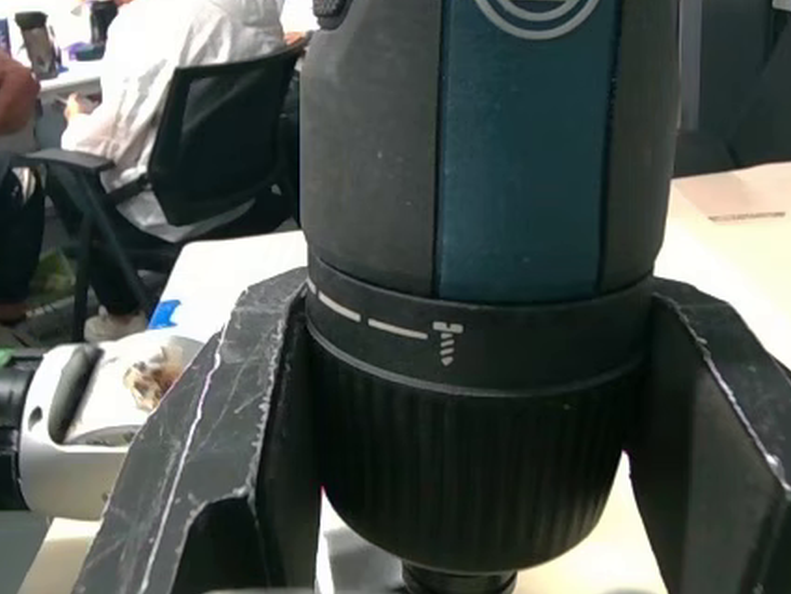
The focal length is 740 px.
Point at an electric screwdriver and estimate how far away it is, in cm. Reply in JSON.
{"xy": [490, 79], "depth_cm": 6.4}
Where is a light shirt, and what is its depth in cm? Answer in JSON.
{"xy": [200, 15], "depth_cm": 151.7}
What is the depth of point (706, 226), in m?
0.56
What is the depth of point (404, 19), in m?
0.07
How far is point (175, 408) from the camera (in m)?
0.07
